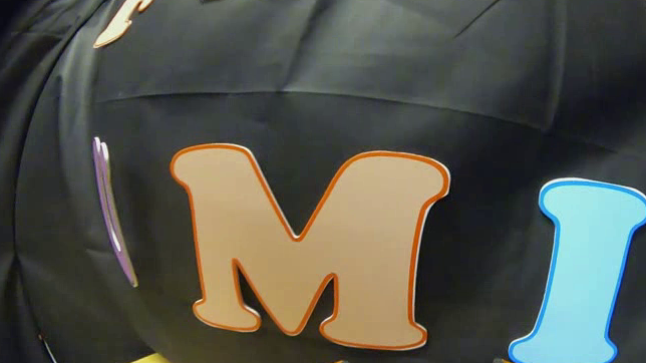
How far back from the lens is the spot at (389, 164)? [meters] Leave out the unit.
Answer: 0.355
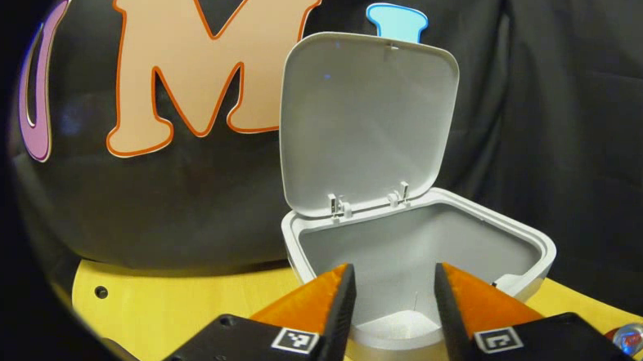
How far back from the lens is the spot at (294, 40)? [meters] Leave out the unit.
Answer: 0.337
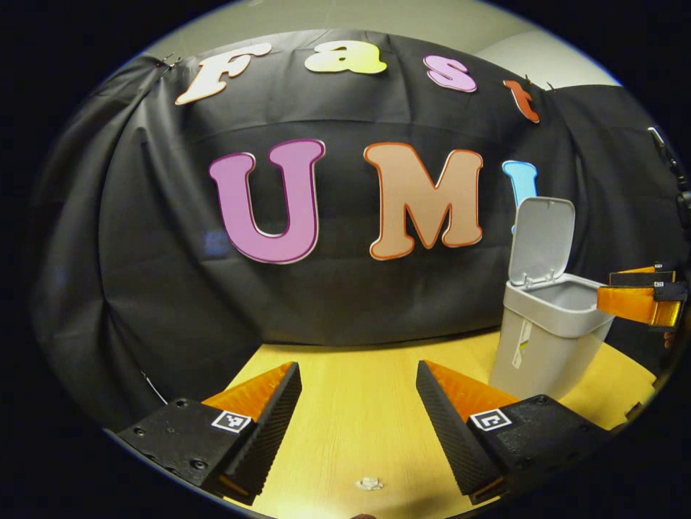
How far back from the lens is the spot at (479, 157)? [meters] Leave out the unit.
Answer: 0.467
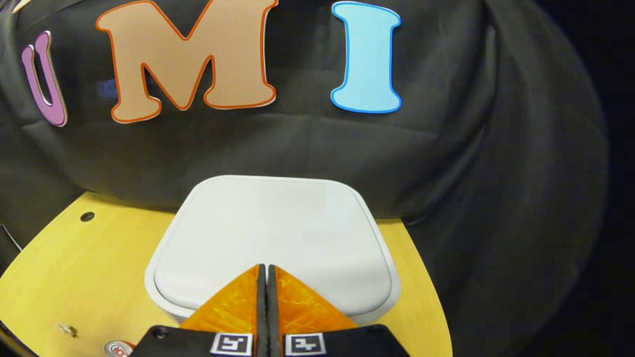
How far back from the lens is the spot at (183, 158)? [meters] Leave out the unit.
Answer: 0.443
